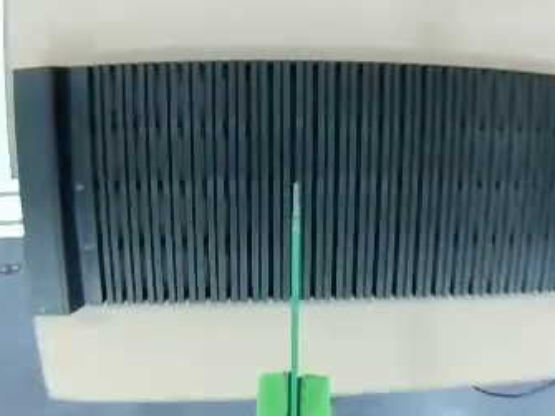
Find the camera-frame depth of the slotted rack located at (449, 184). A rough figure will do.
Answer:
17 inches
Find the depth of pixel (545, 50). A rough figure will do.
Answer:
17 inches
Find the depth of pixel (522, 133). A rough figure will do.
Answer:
17 inches
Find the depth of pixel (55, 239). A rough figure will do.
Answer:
16 inches
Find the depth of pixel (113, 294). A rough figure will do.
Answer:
17 inches
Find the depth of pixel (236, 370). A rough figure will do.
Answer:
19 inches
